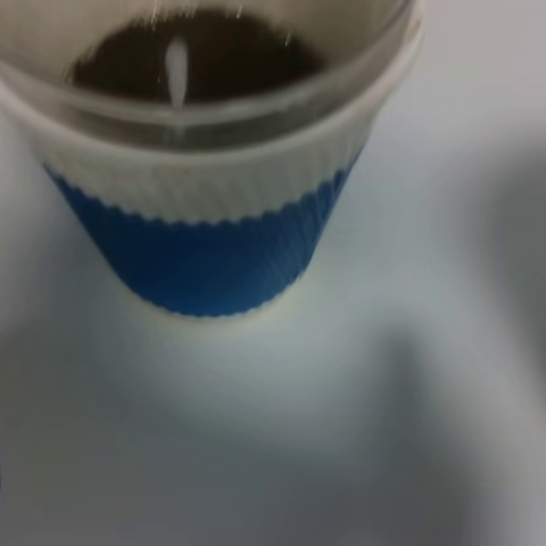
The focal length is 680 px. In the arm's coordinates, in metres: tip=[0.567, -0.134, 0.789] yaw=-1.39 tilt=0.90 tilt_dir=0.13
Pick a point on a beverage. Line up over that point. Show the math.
Beverage: at (195, 51)
Going straight down, the gripper lands at: (267, 505)
Error right in the image ≈ -0.020 m
Error up in the image ≈ 0.093 m
Image right, in the arm's axes = (cos(yaw), sin(yaw)) = (cos(-1.39), sin(-1.39)) = (0.180, -0.984)
Image up, in the arm's axes = (-sin(yaw), cos(yaw)) = (0.984, 0.180)
Move = error right · image right + error up · image up = -0.020 · (0.180, -0.984) + 0.093 · (0.984, 0.180) = (0.088, 0.036) m
New position = tip + move = (0.567, -0.134) + (0.088, 0.036) = (0.655, -0.098) m
Length of the move = √(0.088² + 0.036²) = 0.095 m
Lined up already (within 0.02 m)? 0.095 ≥ 0.02, so no
